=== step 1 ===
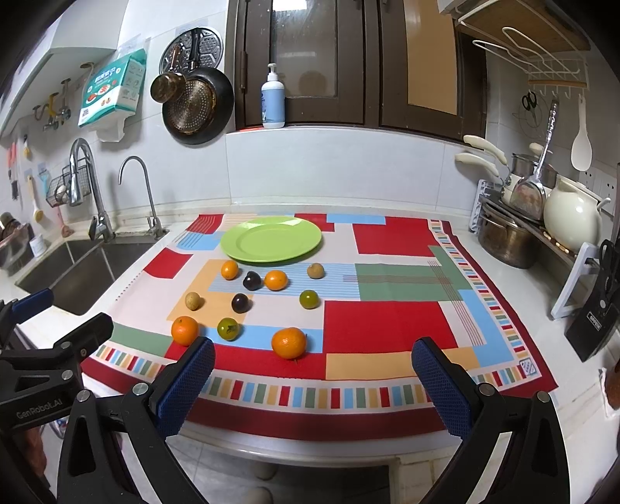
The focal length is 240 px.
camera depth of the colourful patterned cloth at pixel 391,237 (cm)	55
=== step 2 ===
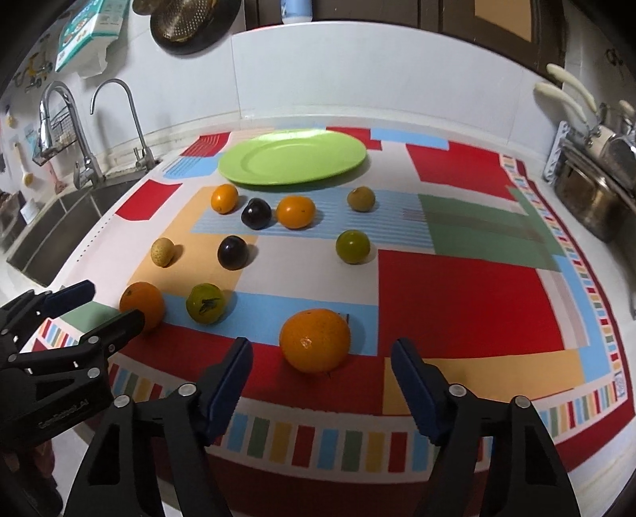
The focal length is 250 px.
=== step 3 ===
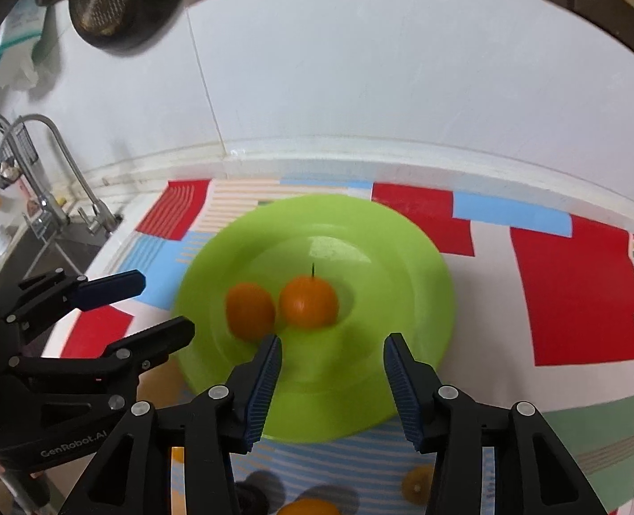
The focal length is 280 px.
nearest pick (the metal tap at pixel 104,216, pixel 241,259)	pixel 241,259
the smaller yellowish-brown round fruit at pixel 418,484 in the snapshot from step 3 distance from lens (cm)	10
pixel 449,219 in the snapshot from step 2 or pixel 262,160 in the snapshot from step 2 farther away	pixel 262,160 in the snapshot from step 2
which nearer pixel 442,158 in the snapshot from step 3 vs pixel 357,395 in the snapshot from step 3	pixel 357,395 in the snapshot from step 3
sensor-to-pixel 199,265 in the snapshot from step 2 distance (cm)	21
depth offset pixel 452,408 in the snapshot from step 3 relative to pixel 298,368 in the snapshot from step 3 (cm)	-12
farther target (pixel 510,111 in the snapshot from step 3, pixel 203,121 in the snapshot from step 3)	pixel 203,121 in the snapshot from step 3
